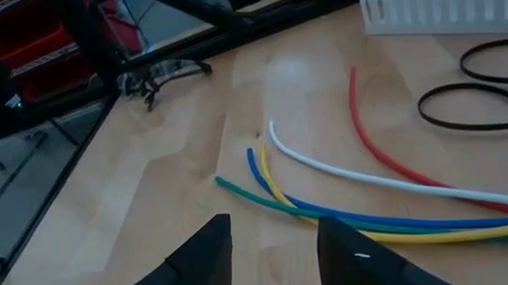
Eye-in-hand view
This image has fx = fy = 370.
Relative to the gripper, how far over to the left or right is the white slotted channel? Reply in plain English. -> I'd say 19.1 cm right.
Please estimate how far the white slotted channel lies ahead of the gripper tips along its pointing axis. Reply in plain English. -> It's 24.9 cm.
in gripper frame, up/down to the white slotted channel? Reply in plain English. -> Move 7.6 cm up.
